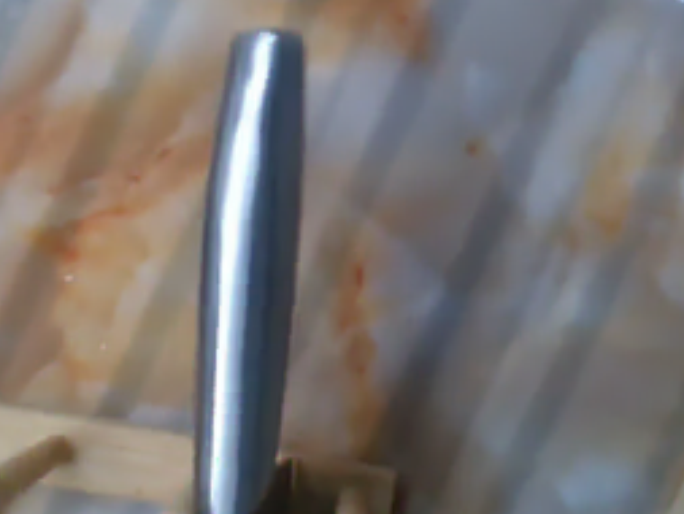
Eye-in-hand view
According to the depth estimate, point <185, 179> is 38 cm from the camera.
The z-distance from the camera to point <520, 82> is 38 cm.
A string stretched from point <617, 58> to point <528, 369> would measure 10 cm.
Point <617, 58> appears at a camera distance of 38 cm.
